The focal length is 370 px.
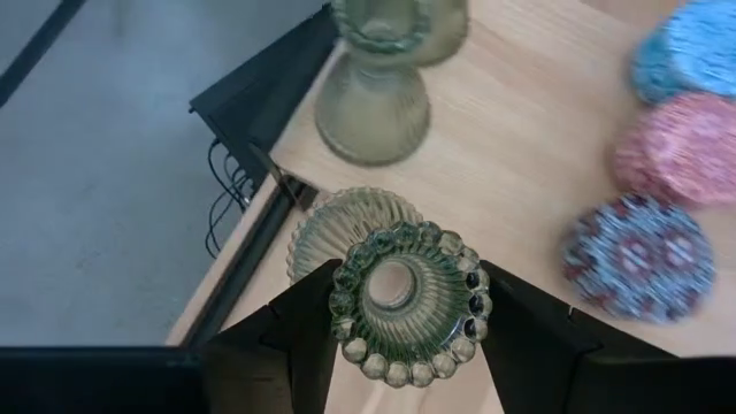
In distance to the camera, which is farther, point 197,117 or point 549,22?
point 197,117

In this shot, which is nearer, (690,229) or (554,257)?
(690,229)

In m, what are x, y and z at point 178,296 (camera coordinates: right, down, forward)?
(-0.579, 0.256, 1.114)

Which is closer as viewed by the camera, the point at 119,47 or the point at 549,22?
the point at 549,22

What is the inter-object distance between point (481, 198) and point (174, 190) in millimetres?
1193

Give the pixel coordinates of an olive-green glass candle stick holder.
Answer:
(401, 301)

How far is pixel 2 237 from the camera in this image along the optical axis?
114.2 centimetres

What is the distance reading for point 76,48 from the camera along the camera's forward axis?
4.208 feet

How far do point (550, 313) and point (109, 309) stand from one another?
4.407ft

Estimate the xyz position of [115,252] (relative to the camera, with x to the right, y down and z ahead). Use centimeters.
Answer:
(-79.0, 12.8, 114.0)

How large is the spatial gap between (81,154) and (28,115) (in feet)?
0.765

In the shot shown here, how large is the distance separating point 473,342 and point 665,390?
0.147 feet

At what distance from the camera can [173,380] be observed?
0.116 feet

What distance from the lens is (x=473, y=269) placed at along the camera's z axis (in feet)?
0.290

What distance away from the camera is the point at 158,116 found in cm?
124.2

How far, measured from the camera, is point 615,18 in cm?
24.7

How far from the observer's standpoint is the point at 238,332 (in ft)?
0.205

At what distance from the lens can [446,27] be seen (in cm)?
22.3
